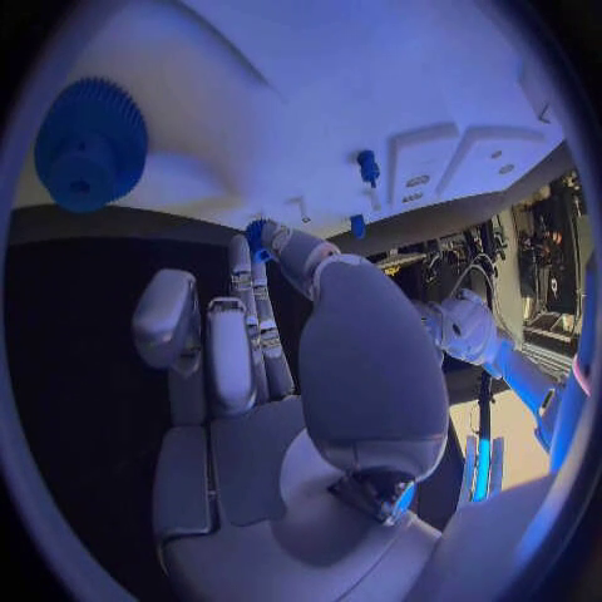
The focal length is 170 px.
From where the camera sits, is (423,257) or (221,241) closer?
(221,241)

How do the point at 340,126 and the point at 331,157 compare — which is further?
the point at 331,157

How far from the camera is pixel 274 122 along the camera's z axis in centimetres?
6.9

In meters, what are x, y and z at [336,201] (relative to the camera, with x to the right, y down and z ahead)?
(0.044, -0.086, 0.169)

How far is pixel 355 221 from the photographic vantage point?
21.2 cm

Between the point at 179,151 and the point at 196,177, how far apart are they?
24 mm

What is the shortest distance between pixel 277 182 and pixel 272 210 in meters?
0.041

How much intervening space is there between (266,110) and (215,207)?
0.287ft

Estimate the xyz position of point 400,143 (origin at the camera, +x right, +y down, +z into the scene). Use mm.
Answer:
(73, -88, 85)

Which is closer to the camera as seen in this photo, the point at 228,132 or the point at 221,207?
the point at 228,132

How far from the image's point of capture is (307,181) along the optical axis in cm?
12.7

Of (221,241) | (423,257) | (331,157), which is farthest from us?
(423,257)

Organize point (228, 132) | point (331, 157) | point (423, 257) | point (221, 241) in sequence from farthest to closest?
point (423, 257) > point (221, 241) > point (331, 157) > point (228, 132)

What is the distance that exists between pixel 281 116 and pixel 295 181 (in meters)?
0.058

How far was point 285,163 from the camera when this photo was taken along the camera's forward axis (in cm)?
10.3

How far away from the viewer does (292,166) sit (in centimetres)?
10.6

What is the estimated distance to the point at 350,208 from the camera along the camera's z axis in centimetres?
19.0

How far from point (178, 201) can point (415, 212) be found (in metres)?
0.311

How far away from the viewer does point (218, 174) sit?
0.313 feet

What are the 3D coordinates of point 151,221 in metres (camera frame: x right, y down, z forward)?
(-0.140, -0.061, 0.122)

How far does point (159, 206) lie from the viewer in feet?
0.320

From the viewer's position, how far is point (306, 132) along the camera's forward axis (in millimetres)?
80

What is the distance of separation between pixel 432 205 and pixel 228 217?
278 millimetres
